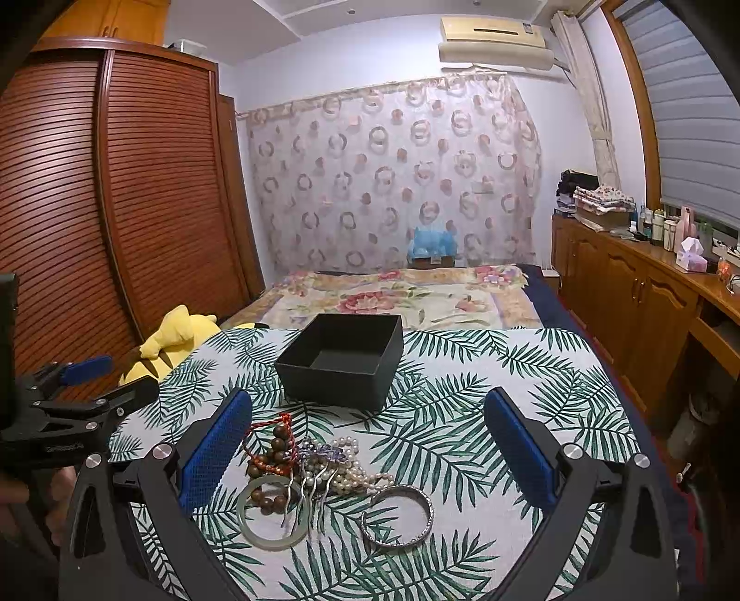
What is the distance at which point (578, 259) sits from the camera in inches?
58.35

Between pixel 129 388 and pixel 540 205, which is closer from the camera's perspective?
pixel 129 388

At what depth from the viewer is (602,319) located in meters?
1.218

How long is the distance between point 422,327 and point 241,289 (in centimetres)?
99.9

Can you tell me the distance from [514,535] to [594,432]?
0.144 meters

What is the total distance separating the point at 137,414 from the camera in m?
0.324

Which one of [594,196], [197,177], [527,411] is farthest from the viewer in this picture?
[594,196]

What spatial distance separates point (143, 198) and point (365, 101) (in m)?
1.722

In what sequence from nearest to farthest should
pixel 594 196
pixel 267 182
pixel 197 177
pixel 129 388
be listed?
1. pixel 129 388
2. pixel 197 177
3. pixel 594 196
4. pixel 267 182

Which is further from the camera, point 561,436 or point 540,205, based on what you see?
point 540,205

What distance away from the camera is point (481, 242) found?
6.630 feet

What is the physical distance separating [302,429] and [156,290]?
0.980m

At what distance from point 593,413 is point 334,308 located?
114.2 centimetres

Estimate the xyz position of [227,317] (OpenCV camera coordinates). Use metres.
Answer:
(-0.647, 0.025, 1.197)

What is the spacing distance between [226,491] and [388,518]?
164 mm

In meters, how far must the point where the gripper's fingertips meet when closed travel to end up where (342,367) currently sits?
0.271

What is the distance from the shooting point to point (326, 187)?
2.088 metres

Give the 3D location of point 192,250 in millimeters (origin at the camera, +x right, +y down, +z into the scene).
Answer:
(-791, -277, 1084)

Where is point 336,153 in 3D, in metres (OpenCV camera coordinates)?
(-0.247, -1.227, 1.954)

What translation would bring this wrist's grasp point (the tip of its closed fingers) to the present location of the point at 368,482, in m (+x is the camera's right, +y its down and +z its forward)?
(-0.002, 0.116, 0.094)

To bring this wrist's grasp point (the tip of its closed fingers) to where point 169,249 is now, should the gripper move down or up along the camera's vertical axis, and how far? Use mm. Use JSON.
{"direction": "up", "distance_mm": 292}

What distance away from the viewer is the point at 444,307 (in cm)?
115.9

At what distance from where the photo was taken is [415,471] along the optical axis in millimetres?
232

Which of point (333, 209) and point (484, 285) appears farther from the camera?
point (333, 209)

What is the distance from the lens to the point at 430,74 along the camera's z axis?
1547 mm

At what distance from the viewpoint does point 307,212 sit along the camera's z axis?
2201mm

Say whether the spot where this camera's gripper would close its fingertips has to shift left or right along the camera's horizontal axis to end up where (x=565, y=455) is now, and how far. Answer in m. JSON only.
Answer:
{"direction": "right", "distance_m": 0.056}
